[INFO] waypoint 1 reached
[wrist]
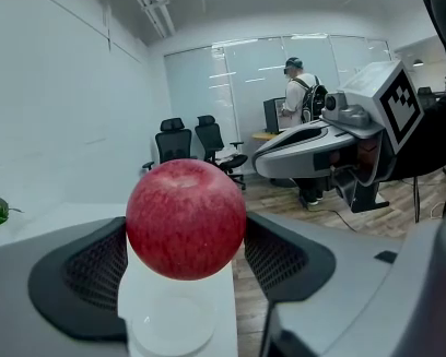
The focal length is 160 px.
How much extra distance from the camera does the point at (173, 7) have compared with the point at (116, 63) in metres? 0.62 meters
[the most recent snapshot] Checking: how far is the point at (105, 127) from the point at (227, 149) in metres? 1.83 meters
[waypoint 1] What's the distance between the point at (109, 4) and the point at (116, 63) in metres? 0.81 meters
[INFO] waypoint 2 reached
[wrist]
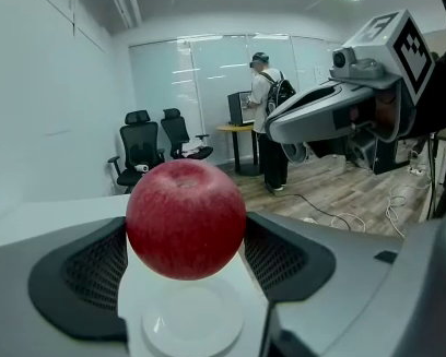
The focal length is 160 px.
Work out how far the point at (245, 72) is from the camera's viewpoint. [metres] 2.70 meters
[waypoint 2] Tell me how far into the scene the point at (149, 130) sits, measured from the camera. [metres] 1.97 meters
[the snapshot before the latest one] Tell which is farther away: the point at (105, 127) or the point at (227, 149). the point at (227, 149)
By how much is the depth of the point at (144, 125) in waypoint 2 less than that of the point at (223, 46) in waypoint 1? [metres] 0.35 meters
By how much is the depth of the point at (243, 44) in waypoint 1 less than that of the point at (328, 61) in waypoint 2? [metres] 0.96 meters
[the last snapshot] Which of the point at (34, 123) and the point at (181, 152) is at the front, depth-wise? the point at (34, 123)
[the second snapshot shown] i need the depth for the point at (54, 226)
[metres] 0.40 meters
